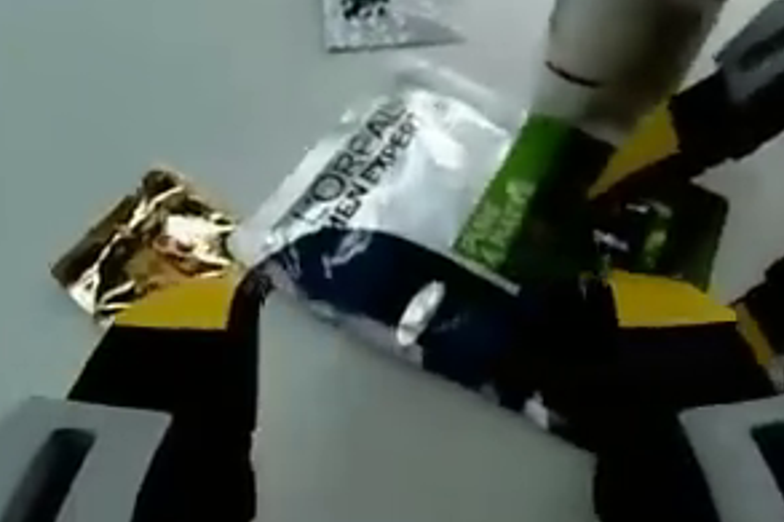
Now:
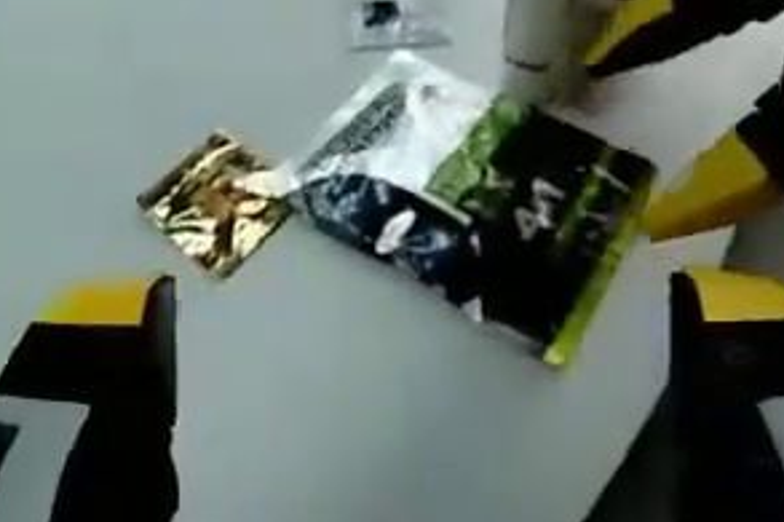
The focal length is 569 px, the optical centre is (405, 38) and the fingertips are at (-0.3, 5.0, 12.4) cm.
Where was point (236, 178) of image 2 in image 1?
[186, 237]
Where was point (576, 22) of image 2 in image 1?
[649, 25]
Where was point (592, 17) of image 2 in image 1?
[668, 19]
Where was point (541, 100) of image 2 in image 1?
[589, 121]
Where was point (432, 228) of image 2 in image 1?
[468, 303]
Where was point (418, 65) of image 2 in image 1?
[427, 73]
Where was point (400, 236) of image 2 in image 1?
[427, 317]
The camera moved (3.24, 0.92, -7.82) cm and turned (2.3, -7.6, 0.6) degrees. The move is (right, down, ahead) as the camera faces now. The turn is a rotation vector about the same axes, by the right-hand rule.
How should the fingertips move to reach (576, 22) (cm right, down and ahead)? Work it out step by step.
Same point in image 1: (649, 25)
Lens distortion: noticeable, but triangulation still works here
With the camera's turn undone = (649, 25) rotated by (-2.3, 7.6, -0.6) degrees = (744, 45)
Shift in x = 744 − 576 = 168 px
Pixels from centre = 744 − 405 = 339 px
Depth = (focal length × move right − pixels from centre × move ahead) / shift = (569 × 3.24 − 339 × (-7.82)) / 168 = (1843.56 − (-2650.98)) / 168 = 4494.54 / 168 = 26.8 cm
Right of the camera ≈ 8.3 cm
Down from the camera ≈ -0.8 cm
Offset = (right, down, depth) − fingertips = (8.3, -0.8, 26.8) − (-0.3, 5.0, 12.4) = (8.6, -5.8, 14.4) cm
Between the fingers? no
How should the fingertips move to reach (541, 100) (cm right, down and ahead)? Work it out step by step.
Same point in image 1: (589, 121)
Lens distortion: small
With the camera's turn undone = (589, 121) rotated by (-2.3, 7.6, -0.6) degrees = (679, 147)
Shift in x = 679 − 541 = 138 px
Pixels from centre = 679 − 405 = 274 px
Depth = (focal length × move right − pixels from centre × move ahead) / shift = (569 × 3.24 − 274 × (-7.82)) / 138 = (1843.56 − (-2142.68)) / 138 = 3986.24 / 138 = 28.9 cm
Right of the camera ≈ 7.1 cm
Down from the camera ≈ 3.2 cm
Offset = (right, down, depth) − fingertips = (7.1, 3.2, 28.9) − (-0.3, 5.0, 12.4) = (7.4, -1.8, 16.5) cm
Between the fingers? no
